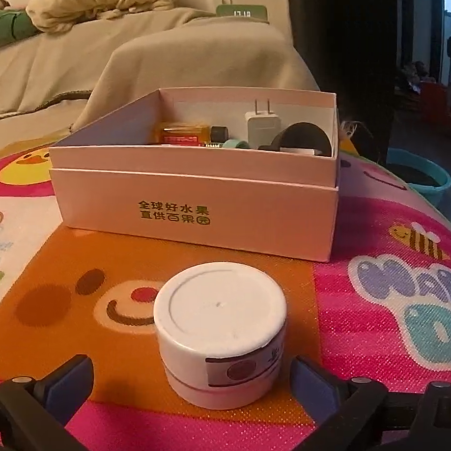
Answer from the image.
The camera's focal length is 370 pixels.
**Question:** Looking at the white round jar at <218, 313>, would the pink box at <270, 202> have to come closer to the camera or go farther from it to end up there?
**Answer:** closer

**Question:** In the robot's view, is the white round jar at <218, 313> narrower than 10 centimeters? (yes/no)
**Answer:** Yes.

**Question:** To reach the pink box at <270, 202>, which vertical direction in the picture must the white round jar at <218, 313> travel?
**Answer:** up

